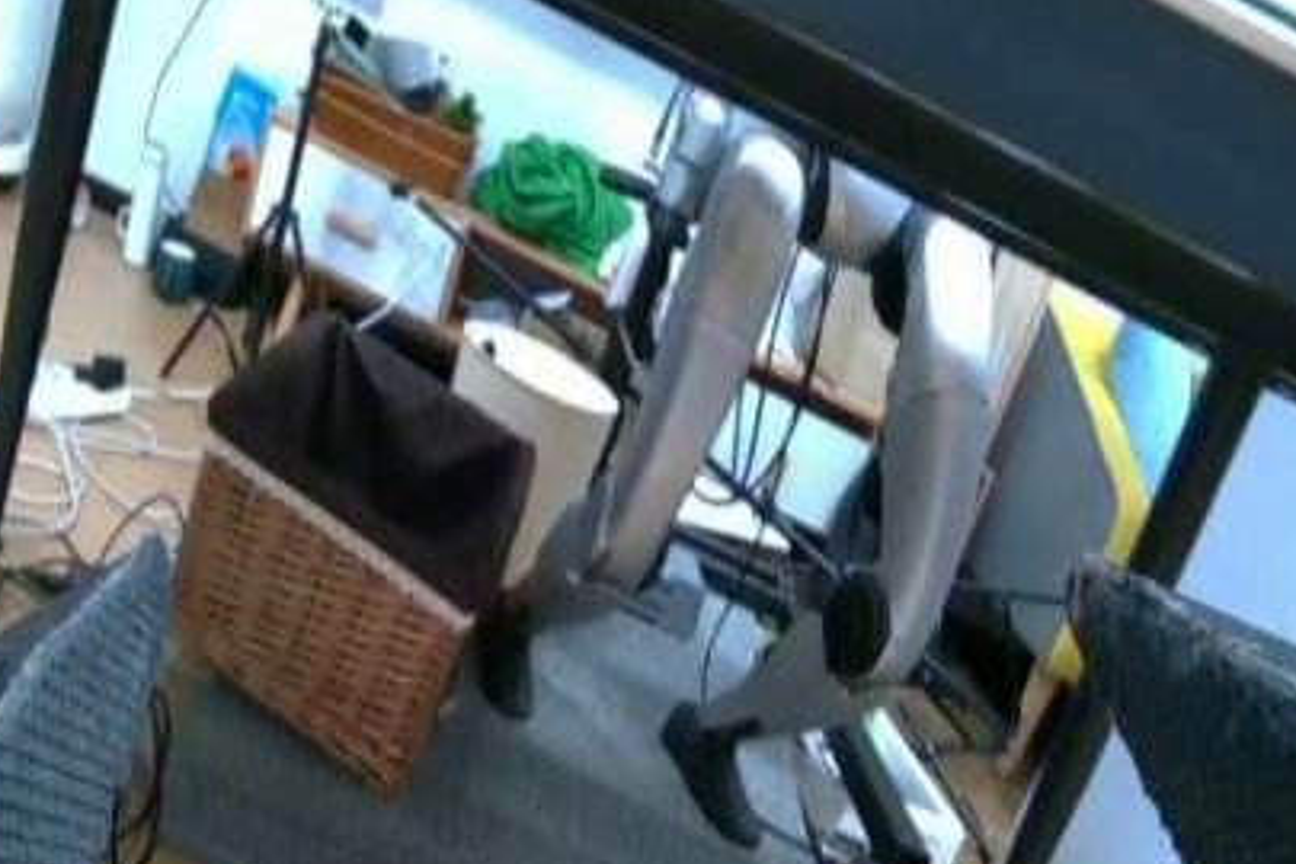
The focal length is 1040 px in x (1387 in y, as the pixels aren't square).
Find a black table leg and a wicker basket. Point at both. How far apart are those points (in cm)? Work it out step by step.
Black table leg: pixel (78, 88), depth ≈ 98.8 cm
Wicker basket: pixel (292, 603), depth ≈ 105.9 cm
Offset across the image ≈ 41.9 cm
Depth offset = 105.9 - 98.8 = 7.1 cm
Distance = √(offset across the image² + depth offset²) = √(41.9² + 7.1²) = 42.5 cm
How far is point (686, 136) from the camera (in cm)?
118.0
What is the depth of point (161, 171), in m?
2.424
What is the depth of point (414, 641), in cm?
104.9
